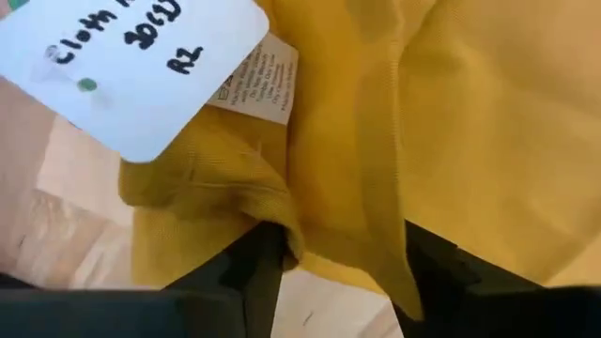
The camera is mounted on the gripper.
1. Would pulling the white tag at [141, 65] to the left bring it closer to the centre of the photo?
no
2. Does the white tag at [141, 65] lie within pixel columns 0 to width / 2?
yes
